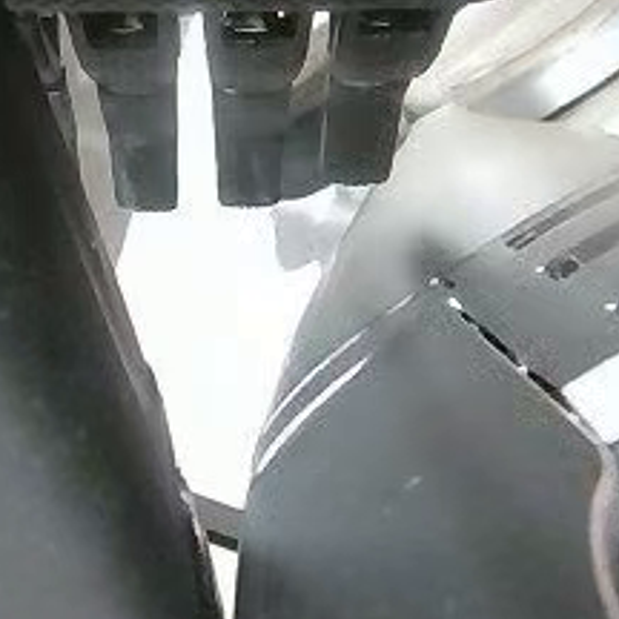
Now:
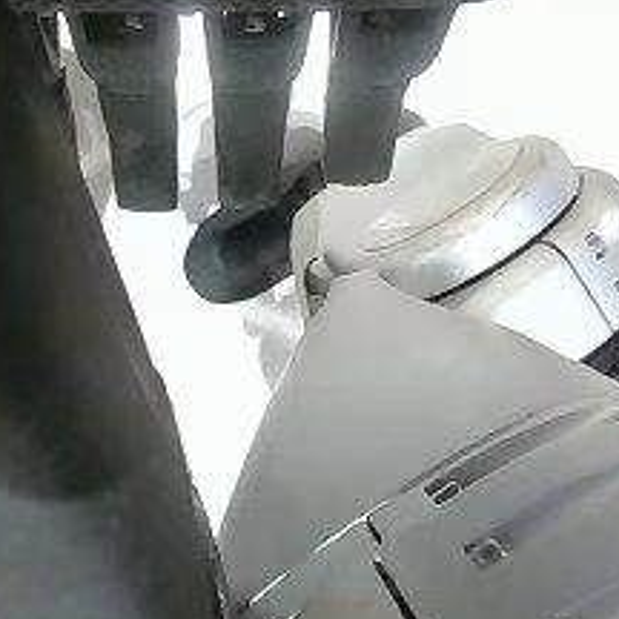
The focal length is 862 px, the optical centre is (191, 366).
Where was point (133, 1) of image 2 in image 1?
on the gripper
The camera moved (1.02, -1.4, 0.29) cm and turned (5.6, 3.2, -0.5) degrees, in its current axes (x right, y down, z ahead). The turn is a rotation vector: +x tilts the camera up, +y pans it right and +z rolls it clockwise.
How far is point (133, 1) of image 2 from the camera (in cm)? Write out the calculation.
Match in image 1: it moves with the camera, so can't triangulate
Depth ~ 8.3 cm
